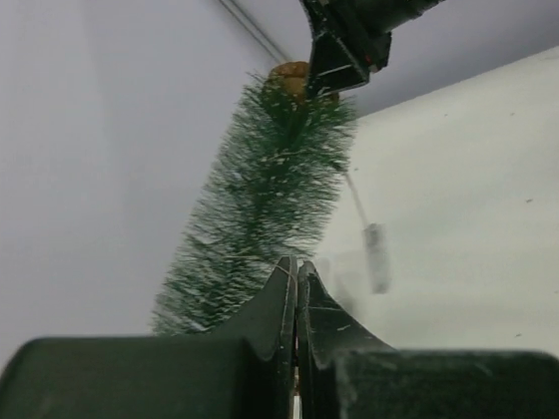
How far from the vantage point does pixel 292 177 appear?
1.192 feet

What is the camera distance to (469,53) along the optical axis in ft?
2.805

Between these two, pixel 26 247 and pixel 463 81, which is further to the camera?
pixel 463 81

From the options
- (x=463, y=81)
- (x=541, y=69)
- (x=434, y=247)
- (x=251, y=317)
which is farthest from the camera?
(x=463, y=81)

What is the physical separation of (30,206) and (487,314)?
763 mm

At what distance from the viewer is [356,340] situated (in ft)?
0.245

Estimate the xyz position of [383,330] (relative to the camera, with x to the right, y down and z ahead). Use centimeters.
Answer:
(17.6, 20.5, 64.6)

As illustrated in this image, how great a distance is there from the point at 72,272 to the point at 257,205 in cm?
52.4

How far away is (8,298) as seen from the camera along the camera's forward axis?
654 millimetres

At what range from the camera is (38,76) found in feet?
2.381

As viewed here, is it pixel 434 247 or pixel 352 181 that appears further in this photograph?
pixel 352 181

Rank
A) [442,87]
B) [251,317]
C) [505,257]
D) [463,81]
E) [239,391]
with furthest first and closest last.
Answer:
[442,87]
[463,81]
[505,257]
[251,317]
[239,391]

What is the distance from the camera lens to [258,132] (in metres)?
0.387

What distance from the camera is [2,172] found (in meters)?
0.673

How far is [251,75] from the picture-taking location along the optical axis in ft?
3.360

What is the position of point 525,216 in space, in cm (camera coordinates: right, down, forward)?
(37.5, 1.1, 57.6)

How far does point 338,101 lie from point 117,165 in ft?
1.806

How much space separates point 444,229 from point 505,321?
0.651ft

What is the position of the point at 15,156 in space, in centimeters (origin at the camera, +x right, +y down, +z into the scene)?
(-45.7, -9.2, 68.7)

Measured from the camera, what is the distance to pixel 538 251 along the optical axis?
532 mm

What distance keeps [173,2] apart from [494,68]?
0.745 m

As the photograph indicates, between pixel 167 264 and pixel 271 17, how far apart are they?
65.5 centimetres
